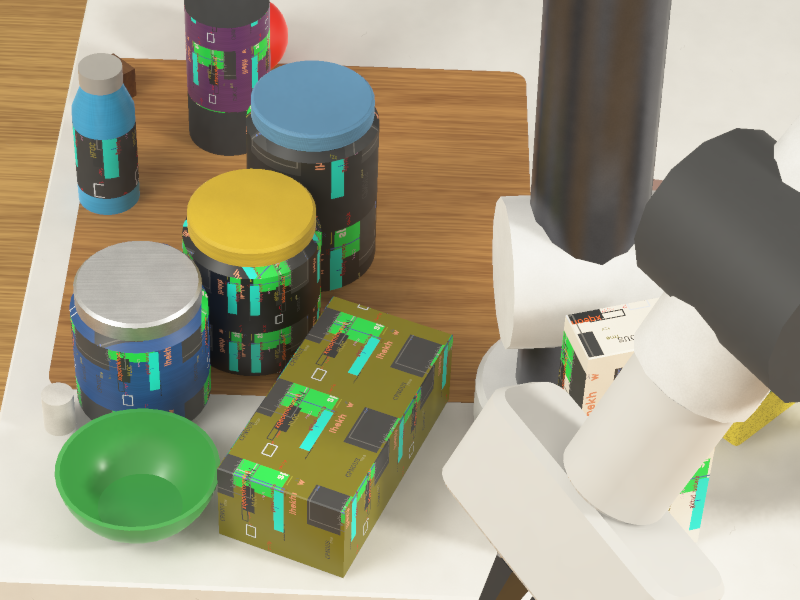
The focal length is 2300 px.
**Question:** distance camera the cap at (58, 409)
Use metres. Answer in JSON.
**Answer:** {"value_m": 1.4}

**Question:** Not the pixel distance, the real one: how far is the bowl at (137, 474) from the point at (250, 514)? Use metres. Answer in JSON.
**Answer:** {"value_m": 0.1}

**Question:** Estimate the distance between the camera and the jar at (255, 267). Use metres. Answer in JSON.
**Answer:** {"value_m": 1.4}

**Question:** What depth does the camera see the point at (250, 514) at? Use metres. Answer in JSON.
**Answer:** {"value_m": 1.4}

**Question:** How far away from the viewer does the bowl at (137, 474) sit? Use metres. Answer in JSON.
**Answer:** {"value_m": 1.4}

